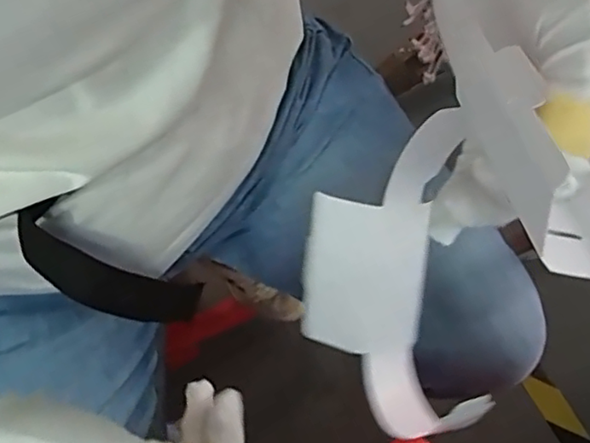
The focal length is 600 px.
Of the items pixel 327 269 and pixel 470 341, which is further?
pixel 470 341

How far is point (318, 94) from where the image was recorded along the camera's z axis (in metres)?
0.411

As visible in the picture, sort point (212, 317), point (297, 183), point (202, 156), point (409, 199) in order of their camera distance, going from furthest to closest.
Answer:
1. point (212, 317)
2. point (297, 183)
3. point (202, 156)
4. point (409, 199)

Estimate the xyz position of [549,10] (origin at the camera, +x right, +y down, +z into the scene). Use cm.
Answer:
(8.4, -7.0, 19.2)

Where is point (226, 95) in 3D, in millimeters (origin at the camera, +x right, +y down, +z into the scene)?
(-36, -66, 310)

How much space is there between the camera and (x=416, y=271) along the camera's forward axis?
302 mm

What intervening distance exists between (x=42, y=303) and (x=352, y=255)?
235 mm

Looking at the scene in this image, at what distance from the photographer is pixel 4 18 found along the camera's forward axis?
0.562 feet

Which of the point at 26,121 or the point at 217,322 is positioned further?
the point at 217,322

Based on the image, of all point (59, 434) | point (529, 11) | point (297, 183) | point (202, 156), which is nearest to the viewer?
point (529, 11)

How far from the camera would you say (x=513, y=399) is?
3.237ft

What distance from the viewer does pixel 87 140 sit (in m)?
0.253

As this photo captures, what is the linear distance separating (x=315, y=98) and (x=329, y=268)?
0.499 ft

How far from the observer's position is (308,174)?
0.417 metres

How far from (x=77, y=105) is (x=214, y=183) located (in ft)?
0.331

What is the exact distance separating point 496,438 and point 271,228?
2.515ft

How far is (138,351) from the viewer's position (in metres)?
0.458

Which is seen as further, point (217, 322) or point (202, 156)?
point (217, 322)

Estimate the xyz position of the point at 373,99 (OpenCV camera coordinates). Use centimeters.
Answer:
(6.0, -9.3, 45.0)

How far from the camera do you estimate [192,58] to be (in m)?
0.258

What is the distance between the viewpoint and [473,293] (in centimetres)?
46.1

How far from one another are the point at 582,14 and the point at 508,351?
1.169 ft

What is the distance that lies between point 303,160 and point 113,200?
158 mm
